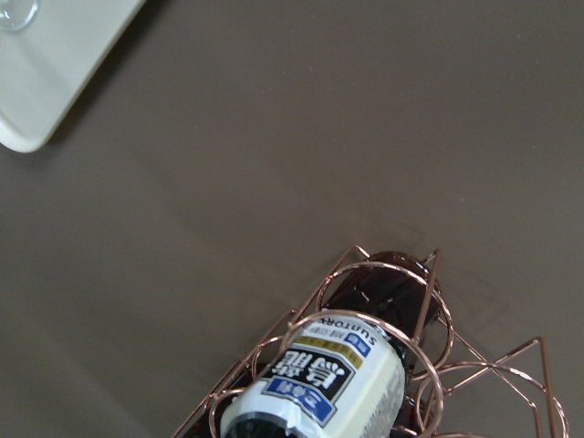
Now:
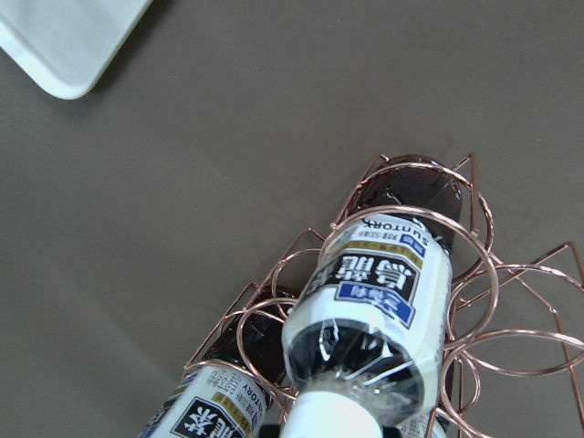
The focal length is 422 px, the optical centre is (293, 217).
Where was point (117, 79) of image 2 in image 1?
[70, 134]
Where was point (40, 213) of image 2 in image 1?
[2, 256]
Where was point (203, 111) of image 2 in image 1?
[150, 165]
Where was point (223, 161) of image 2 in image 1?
[170, 211]
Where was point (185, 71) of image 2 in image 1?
[132, 128]
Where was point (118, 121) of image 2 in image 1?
[72, 172]
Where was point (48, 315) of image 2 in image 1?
[12, 354]
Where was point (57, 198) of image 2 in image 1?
[17, 242]
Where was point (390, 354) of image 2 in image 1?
out of view
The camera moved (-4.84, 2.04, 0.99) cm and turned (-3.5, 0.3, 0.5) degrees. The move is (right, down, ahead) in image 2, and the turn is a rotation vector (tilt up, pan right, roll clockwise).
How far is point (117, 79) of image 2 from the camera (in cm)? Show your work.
Match in image 1: (70, 134)
Lens distortion: small
Without the rotation = (70, 134) rotated by (3.5, -0.3, -0.5) degrees = (63, 109)
Disparity in x = 63 - 117 = -54 px
Pixels from centre = 63 - 293 = -230 px
Depth = (focal length · move right - pixels from centre · move ahead) / disparity = (422 · (-4.84) - (-230) · 0.99) / (-54) = (-2042.48 - (-227.7)) / (-54) = -1814.78 / (-54) = 33.6 cm
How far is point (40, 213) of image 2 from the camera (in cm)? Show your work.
Match in image 1: (2, 256)
Lens distortion: small
Without the rotation = (2, 256) rotated by (3.5, -0.3, -0.5) degrees = (0, 233)
Disparity in x = 0 - 40 = -40 px
Pixels from centre = 0 - 293 = -293 px
Depth = (focal length · move right - pixels from centre · move ahead) / disparity = (422 · (-4.84) - (-293) · 0.99) / (-40) = (-2042.48 - (-290.07)) / (-40) = -1752.41 / (-40) = 43.8 cm
